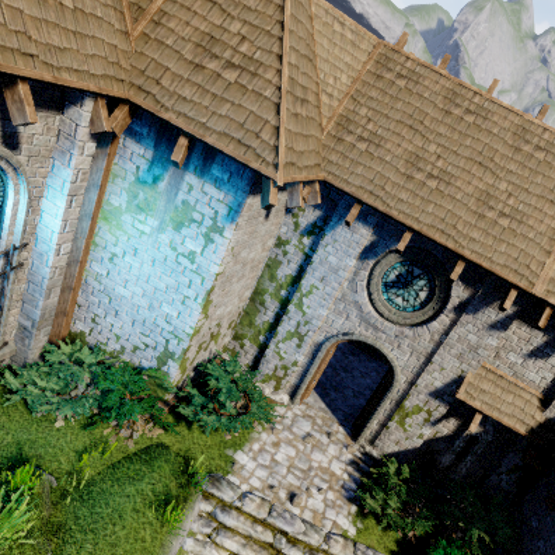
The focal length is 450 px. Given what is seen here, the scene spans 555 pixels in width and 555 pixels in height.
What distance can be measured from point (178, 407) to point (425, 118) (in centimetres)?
892

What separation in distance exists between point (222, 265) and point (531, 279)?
261 inches

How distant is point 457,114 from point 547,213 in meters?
3.10

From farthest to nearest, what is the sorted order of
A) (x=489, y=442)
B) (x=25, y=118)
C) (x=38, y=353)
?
(x=489, y=442), (x=38, y=353), (x=25, y=118)

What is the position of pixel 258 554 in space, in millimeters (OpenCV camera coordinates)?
(-374, 5684, 8722)

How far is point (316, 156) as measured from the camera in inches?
395

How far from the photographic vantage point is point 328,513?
32.0 ft

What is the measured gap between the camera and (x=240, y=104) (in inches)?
319

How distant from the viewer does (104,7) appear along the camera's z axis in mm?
7929

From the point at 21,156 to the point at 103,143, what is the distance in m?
1.62

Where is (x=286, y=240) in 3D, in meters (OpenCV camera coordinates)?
(0.28, -0.89, 11.55)

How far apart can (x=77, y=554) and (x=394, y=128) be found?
1037cm

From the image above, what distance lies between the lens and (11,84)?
6.46 m

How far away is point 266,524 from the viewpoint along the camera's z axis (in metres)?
9.18

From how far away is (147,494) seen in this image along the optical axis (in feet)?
27.2

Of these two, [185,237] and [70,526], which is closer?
[70,526]

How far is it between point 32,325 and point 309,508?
6.99 m

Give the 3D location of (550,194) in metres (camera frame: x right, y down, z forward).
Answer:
(6.21, -1.87, 9.91)

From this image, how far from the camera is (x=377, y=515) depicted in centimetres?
1012

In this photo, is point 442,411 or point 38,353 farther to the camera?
point 442,411

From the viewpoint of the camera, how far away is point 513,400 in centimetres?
1022

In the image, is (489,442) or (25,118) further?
(489,442)

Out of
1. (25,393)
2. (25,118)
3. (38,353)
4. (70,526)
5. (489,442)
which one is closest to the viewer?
(25,118)
